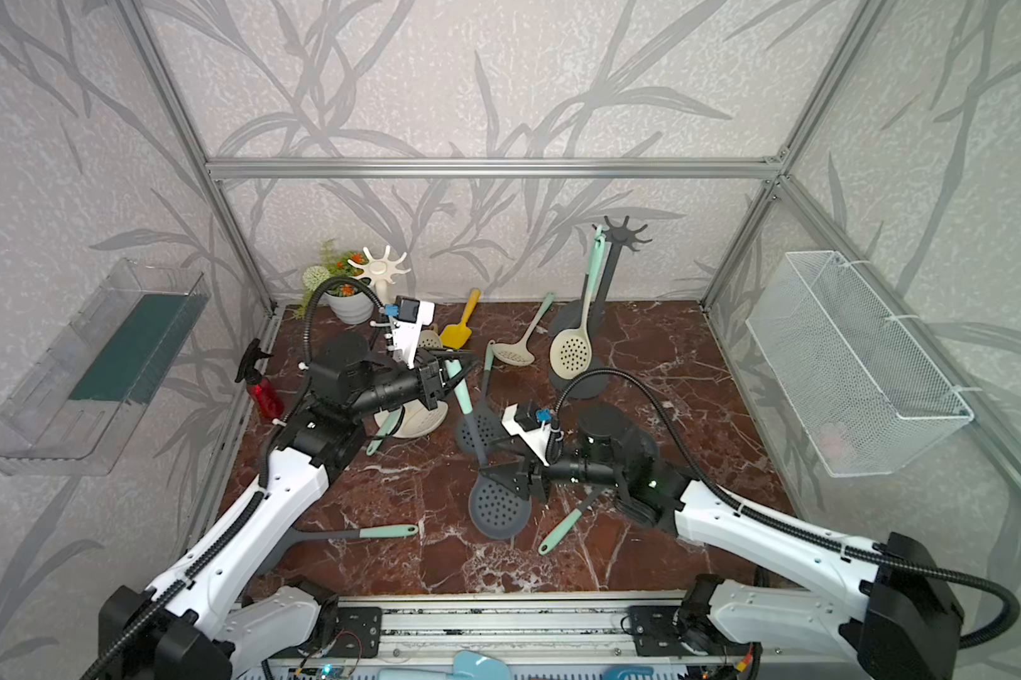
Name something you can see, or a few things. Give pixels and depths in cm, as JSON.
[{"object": "red spray bottle", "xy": [259, 386], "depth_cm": 94.6}, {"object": "dark grey utensil rack stand", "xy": [590, 382], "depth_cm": 62.8}, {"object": "white wire mesh basket", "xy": [880, 409], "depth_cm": 61.8}, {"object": "small cream skimmer green handle", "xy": [518, 353], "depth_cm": 110.9}]
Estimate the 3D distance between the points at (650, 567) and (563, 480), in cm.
32.9
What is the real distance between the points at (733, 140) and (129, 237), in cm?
115.0
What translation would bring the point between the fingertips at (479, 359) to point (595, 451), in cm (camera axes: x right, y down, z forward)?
14.6, 11.5, -7.6
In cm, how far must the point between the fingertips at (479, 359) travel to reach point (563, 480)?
20.5
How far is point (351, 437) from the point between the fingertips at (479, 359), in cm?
21.1
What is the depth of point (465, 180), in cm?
100.8
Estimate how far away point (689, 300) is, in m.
1.254
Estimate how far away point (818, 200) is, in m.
0.892
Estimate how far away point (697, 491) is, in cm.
54.9
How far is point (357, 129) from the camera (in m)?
0.920
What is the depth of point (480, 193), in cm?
103.0
